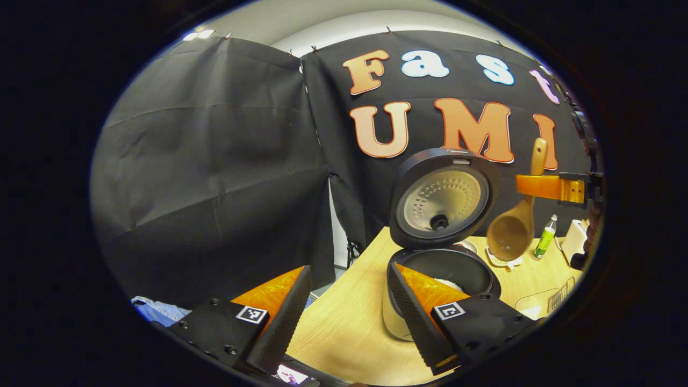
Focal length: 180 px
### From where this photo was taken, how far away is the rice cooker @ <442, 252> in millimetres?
About 332 millimeters

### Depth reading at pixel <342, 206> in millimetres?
About 1100 millimeters

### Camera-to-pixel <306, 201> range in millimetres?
About 906 millimeters

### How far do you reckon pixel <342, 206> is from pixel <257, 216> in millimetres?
About 575 millimeters

